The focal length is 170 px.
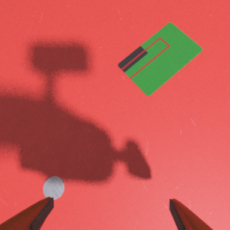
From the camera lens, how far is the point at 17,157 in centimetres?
18.7

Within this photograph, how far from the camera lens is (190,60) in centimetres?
18.8

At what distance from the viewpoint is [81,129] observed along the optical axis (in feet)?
0.609

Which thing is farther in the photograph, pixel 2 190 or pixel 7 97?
pixel 7 97

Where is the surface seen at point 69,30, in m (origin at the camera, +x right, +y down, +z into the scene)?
(-0.057, -0.108, 0.219)

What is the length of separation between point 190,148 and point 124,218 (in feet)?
0.303

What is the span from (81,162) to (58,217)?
55 mm

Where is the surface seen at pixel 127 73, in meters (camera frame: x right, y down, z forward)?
(0.015, -0.048, 0.194)

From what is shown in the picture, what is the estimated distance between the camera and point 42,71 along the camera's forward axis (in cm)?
20.9

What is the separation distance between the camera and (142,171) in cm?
16.7

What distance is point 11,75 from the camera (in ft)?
0.700

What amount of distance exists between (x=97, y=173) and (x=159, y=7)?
212 millimetres

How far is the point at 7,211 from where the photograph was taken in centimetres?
17.5

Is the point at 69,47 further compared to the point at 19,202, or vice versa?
the point at 69,47

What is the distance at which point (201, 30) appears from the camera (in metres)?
0.196

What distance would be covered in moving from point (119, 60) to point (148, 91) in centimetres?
5.3
